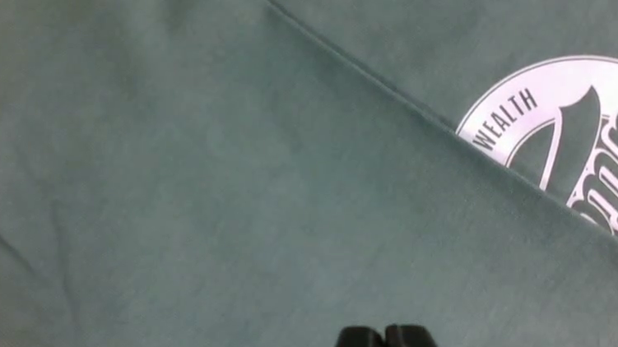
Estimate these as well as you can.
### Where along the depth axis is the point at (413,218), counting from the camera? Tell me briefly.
Estimated at 206 millimeters.

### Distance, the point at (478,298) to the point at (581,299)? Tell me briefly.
roughly 28 millimeters

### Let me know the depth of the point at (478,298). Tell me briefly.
Depth: 201 millimeters.

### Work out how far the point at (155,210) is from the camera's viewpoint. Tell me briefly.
The depth is 206 millimeters.

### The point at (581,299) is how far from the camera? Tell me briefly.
Roughly 199 millimeters from the viewpoint.

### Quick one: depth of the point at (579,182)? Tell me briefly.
Looks like 203 millimeters.

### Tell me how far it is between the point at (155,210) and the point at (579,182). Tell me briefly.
My estimate is 117 millimeters.

